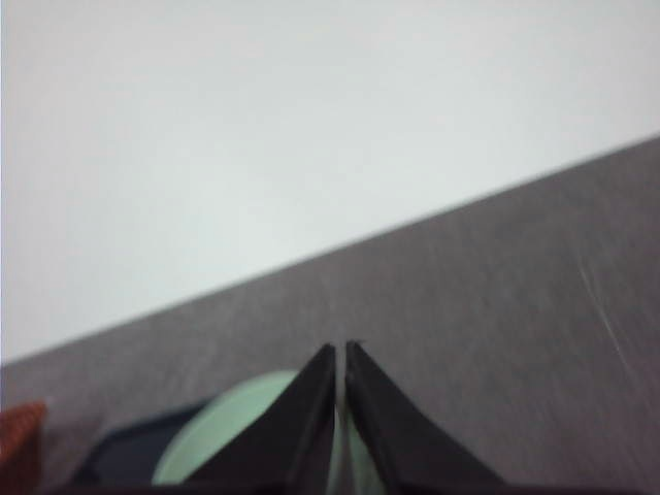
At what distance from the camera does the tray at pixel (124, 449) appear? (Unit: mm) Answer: approximately 467 mm
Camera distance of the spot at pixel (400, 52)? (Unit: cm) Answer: approximately 65.6 cm
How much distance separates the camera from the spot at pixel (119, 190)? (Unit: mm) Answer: approximately 743 mm
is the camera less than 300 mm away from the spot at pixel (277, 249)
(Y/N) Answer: N
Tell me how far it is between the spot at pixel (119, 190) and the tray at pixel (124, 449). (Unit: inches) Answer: approximately 16.7 in
